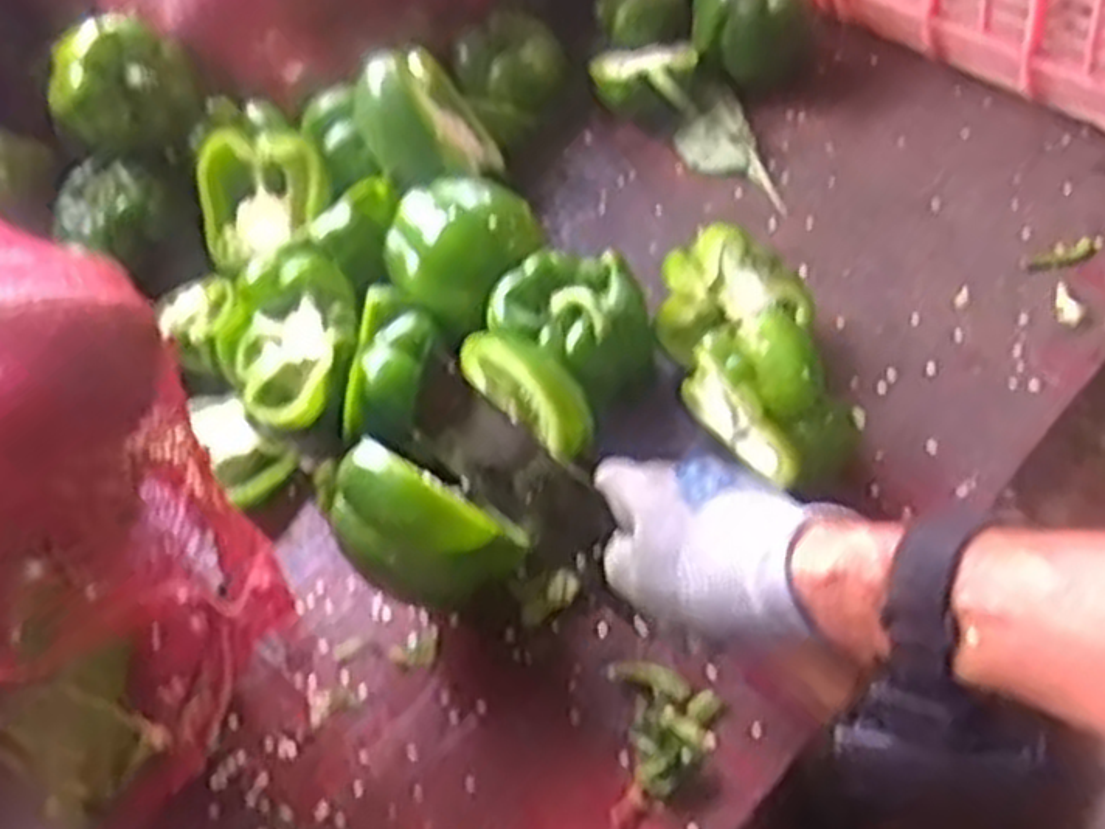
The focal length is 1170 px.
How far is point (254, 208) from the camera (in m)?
0.70
